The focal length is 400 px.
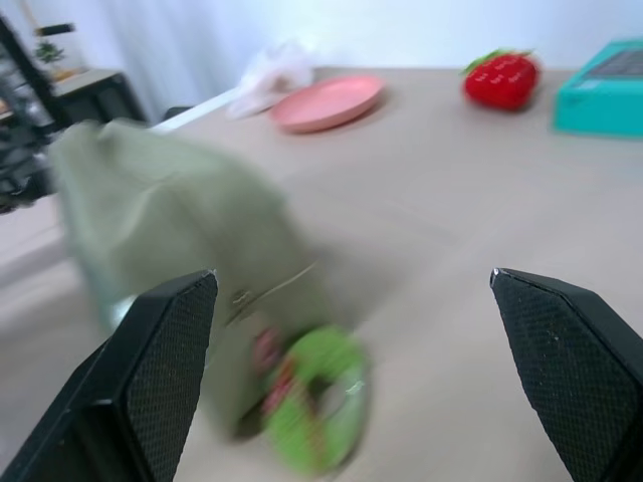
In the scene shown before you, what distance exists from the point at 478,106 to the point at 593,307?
1.529ft

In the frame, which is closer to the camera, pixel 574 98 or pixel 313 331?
pixel 313 331

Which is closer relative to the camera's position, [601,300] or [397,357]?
[601,300]

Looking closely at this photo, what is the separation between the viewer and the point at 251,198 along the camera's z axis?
0.19m

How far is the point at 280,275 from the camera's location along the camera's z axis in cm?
21.6

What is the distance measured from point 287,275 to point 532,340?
150 mm

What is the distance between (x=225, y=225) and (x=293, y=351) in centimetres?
9.3

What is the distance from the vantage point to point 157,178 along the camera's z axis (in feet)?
0.60

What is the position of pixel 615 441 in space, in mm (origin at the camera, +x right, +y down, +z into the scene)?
(47, 31, 61)

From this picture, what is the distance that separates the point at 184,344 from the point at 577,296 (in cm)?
7.7

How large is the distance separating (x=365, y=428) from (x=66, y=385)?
0.584ft

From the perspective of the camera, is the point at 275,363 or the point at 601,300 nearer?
the point at 601,300

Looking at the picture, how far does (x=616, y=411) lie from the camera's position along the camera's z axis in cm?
6.0

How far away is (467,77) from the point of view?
486mm

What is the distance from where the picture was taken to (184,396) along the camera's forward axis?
0.08 m

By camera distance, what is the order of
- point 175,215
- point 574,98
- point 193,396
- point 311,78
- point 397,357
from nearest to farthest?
point 193,396 → point 175,215 → point 397,357 → point 574,98 → point 311,78

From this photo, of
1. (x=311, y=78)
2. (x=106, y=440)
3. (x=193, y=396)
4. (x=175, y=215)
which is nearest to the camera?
(x=106, y=440)

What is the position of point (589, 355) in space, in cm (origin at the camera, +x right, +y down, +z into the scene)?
(4.6, 1.9, 6.6)

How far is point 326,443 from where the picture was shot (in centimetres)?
20.4

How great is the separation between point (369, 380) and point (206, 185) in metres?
0.14

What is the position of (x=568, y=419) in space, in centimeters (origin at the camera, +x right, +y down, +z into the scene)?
(4.6, 3.3, 7.2)

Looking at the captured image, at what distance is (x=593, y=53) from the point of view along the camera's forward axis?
47.7 cm

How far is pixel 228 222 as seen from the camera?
0.593ft
